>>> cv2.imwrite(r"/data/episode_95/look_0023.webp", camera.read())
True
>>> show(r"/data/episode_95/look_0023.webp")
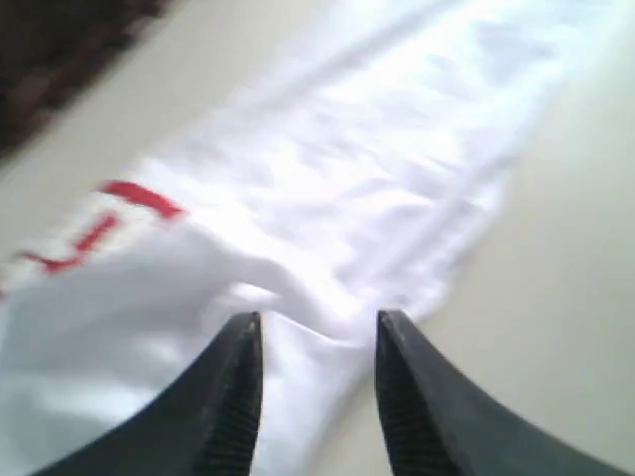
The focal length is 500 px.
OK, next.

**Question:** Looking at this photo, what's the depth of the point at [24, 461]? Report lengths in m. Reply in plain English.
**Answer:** Close to 0.223 m.

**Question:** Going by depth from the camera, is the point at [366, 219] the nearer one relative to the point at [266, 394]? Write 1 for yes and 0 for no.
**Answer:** 0

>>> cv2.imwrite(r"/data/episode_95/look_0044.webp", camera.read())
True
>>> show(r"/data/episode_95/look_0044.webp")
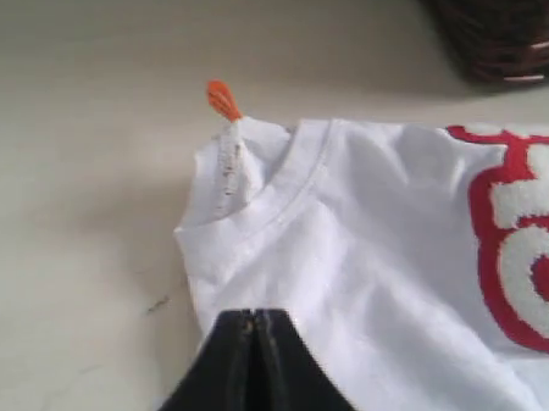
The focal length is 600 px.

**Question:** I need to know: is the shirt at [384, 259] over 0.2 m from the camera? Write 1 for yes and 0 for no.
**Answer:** 1

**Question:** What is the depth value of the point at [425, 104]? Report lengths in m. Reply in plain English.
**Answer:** About 0.425 m from the camera.

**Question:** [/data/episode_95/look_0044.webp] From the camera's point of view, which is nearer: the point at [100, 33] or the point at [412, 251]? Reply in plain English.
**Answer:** The point at [412, 251].

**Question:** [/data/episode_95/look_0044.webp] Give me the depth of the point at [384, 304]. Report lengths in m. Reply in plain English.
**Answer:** Roughly 0.315 m.

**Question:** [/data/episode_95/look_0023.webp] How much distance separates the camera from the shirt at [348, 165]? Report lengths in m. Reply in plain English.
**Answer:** Roughly 0.311 m from the viewpoint.

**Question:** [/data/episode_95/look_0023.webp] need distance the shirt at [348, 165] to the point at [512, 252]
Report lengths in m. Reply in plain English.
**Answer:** My estimate is 0.118 m.

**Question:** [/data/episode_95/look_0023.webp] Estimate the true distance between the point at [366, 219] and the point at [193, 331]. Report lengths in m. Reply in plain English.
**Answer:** Roughly 0.118 m.

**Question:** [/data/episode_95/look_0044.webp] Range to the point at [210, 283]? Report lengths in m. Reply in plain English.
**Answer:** Depth: 0.322 m.

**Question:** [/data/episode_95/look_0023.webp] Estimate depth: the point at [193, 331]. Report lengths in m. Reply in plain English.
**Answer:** Depth: 0.237 m.

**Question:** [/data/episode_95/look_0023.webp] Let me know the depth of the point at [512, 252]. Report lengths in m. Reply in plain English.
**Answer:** Approximately 0.322 m.

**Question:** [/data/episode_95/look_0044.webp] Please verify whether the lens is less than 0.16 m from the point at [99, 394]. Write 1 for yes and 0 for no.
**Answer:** 0

